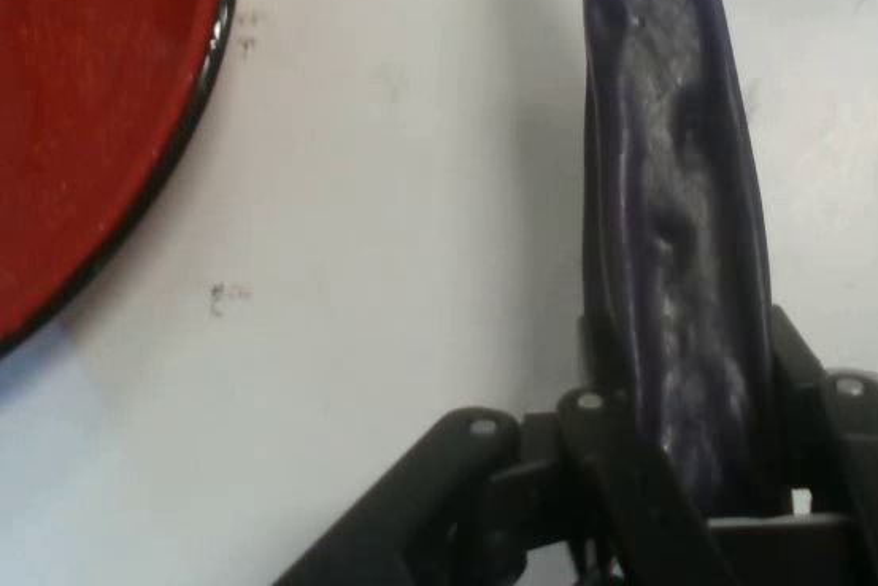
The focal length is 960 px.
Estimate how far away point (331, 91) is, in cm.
26.4
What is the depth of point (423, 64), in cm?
26.5
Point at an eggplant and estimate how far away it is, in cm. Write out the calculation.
Location: (675, 175)
Edge pixels: (585, 174), (753, 163)
Size in the image = √((753 − 585)² + (174 − 163)²) = 168 px
True size ≈ 3.0 cm
Distance = focal length × true size / size in the image = 960 × 3.0 / 168 = 17.1 cm
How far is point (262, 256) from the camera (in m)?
0.255
